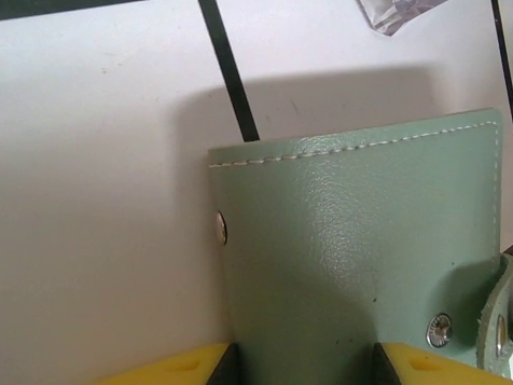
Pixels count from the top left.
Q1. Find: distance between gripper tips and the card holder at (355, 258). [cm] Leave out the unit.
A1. 2.7

